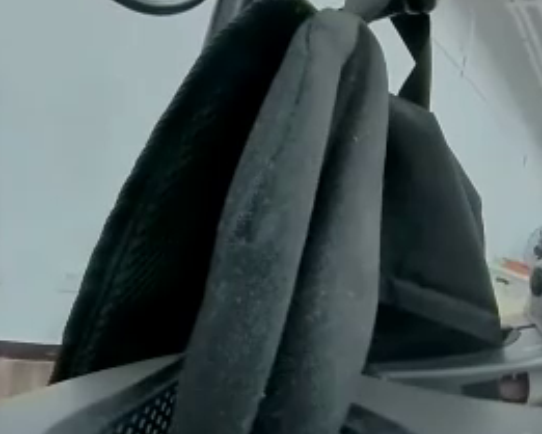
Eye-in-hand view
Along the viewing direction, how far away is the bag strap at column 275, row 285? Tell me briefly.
The depth is 7.4 cm.
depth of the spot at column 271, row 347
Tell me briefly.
It's roughly 7.1 cm from the lens.
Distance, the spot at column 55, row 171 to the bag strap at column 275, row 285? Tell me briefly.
Best guess: 104.6 cm.
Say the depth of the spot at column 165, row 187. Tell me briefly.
9.8 cm, roughly.
